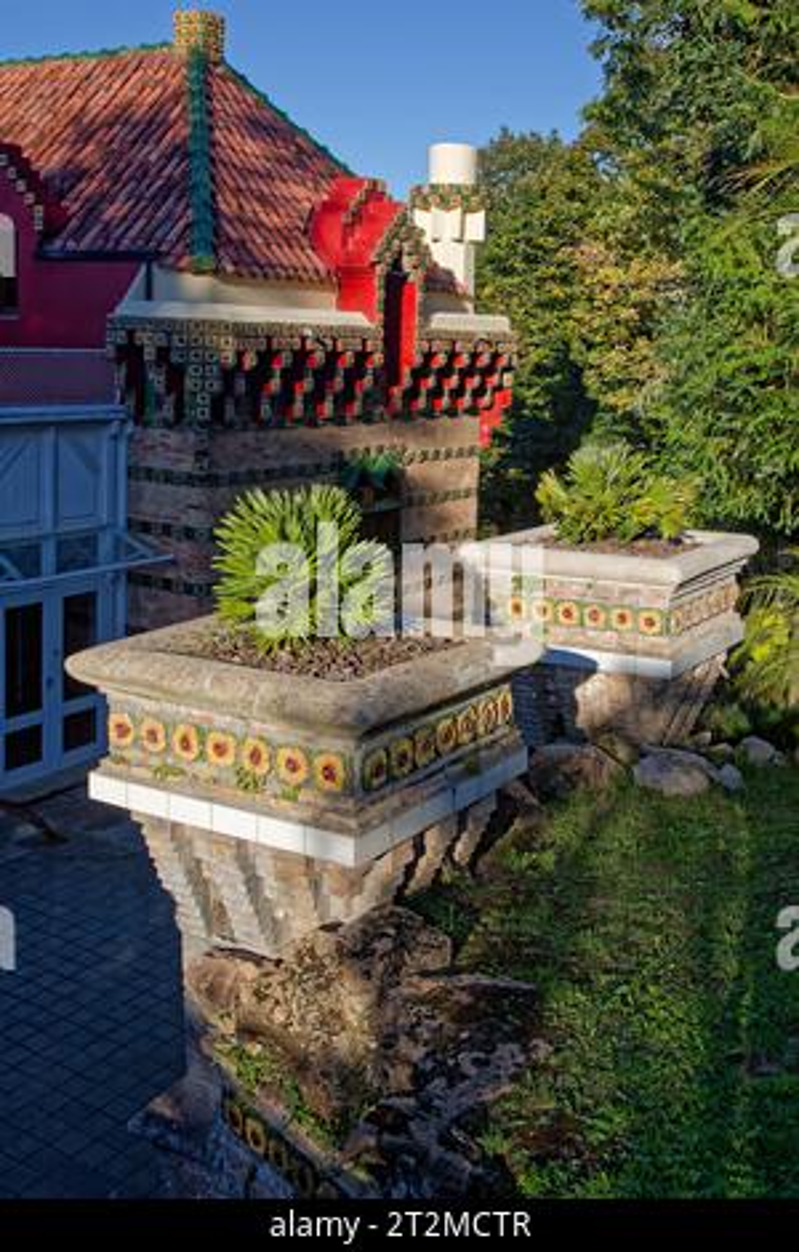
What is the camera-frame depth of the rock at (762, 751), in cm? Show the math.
Opposite edges: (739, 751), (777, 751)
Real span across the view ≈ 31.0 cm
Apparent span = 777 - 739 = 38 px
Focal length ≈ 1250 px
Distance = focal length · real span / apparent span = 1250 · 31.0 / 38 = 1019.7 cm
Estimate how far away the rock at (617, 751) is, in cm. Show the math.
Opposite edges: (597, 732), (637, 760)
Real span across the view ≈ 38.0 cm
Apparent span = √((637 - 597)² + (760 - 732)²) = 49 px
Distance = focal length · real span / apparent span = 1250 · 38.0 / 49 = 969.4 cm
